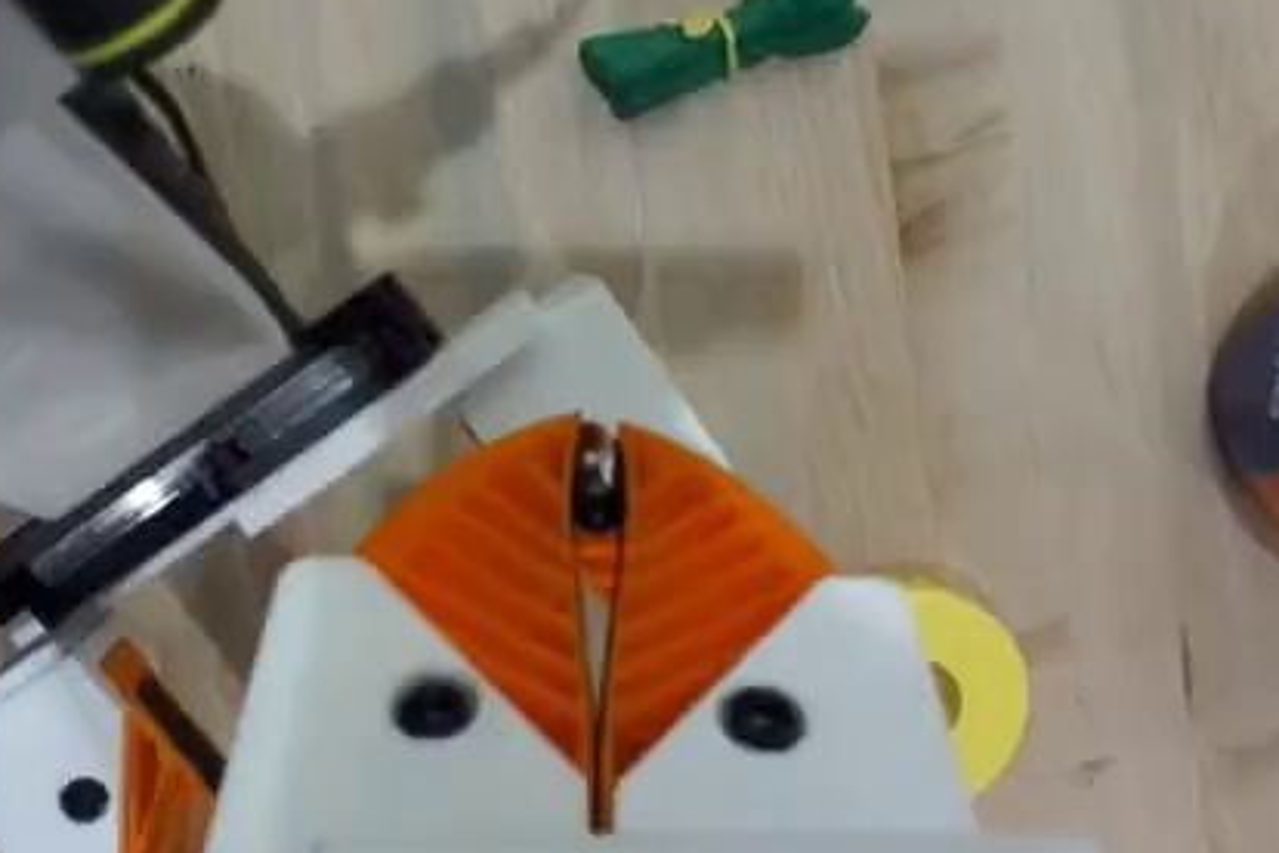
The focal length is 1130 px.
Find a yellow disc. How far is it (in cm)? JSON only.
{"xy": [965, 641], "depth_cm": 41.7}
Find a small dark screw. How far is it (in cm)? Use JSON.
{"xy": [758, 709], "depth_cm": 14.1}
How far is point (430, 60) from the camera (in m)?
0.395
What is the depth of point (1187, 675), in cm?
44.2
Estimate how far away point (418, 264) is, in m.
0.404
